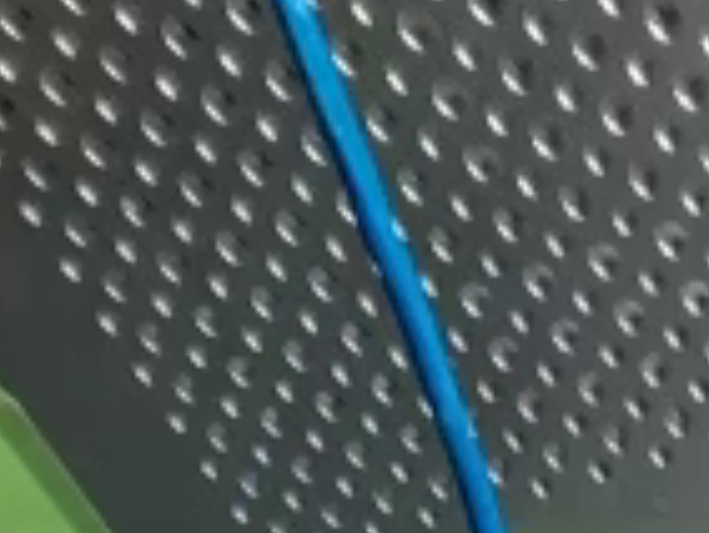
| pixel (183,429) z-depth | 49 centimeters |
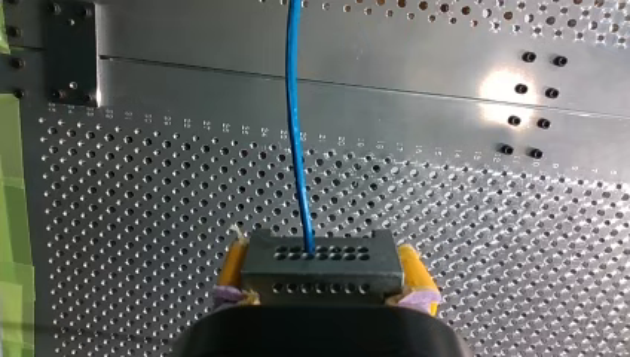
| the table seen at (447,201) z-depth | 47 centimeters |
